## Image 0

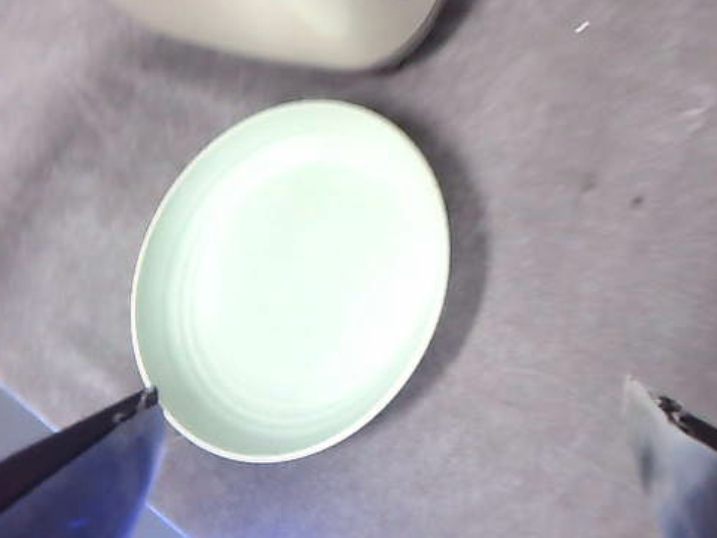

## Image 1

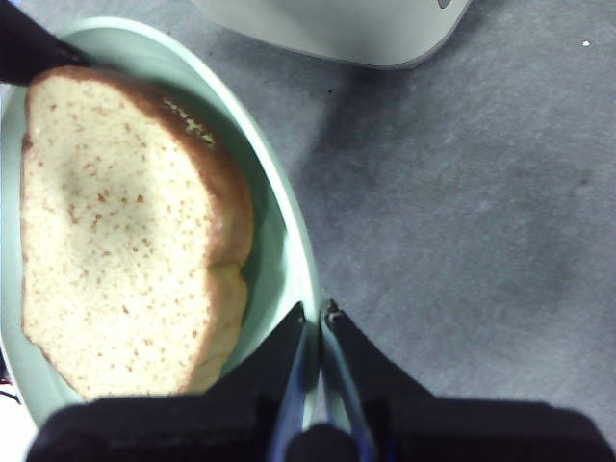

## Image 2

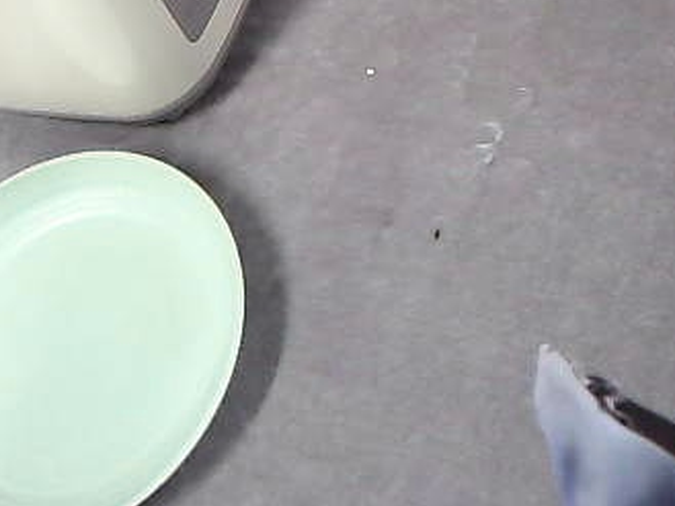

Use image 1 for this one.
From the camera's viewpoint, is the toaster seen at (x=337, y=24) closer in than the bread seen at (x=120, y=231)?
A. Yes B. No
B
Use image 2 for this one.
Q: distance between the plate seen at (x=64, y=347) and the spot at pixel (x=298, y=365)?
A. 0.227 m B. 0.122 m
B
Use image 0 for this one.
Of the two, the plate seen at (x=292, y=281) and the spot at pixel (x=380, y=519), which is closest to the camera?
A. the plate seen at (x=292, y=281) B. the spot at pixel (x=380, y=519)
B
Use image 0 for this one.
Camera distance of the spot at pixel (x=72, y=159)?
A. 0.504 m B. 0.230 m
A
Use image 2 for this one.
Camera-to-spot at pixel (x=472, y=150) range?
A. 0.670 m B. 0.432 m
B
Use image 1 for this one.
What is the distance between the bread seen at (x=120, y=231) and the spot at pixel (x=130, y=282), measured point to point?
0.019 m
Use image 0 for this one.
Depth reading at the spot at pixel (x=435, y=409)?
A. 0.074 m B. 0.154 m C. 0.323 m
C
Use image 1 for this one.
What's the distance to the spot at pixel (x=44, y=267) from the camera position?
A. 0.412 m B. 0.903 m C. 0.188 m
C
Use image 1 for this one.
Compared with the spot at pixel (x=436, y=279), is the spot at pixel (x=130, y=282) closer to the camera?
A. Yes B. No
A
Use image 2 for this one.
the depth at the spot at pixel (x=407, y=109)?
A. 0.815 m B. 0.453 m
B
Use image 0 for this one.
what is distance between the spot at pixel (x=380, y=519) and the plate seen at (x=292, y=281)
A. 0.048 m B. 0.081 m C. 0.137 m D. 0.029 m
C
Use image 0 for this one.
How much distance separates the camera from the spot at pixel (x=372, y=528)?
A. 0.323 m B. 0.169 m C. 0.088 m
A
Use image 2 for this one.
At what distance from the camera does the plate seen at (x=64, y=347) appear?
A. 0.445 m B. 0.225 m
A
